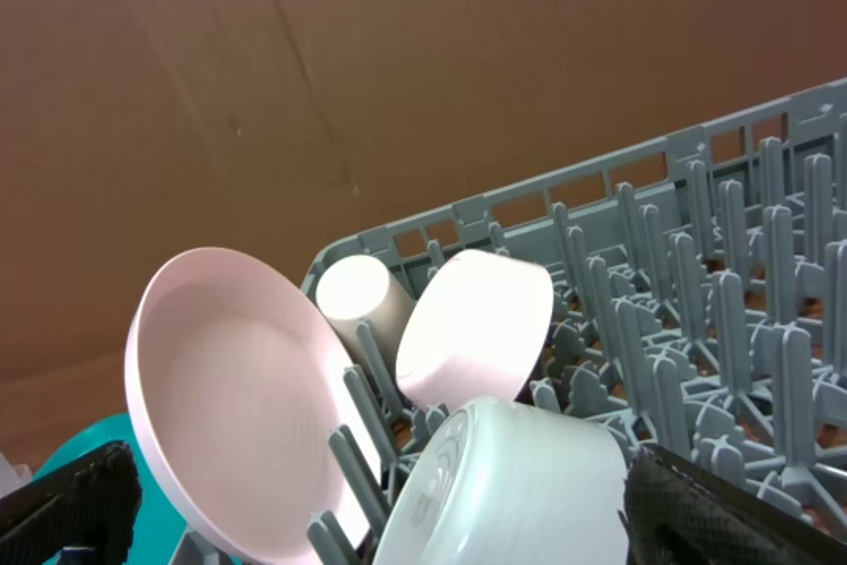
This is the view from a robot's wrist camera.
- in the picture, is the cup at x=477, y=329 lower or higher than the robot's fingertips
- higher
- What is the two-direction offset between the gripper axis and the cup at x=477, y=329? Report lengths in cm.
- 5.1 centimeters to the right / 6.7 centimeters down
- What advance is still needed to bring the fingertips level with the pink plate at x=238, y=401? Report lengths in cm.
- ~17.0 centimeters
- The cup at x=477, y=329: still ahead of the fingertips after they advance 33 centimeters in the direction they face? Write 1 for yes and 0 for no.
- 0
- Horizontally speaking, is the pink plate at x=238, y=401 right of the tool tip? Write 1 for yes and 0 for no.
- 0
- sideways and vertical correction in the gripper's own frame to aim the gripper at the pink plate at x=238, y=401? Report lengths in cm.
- 8.3 centimeters to the left / 11.6 centimeters down
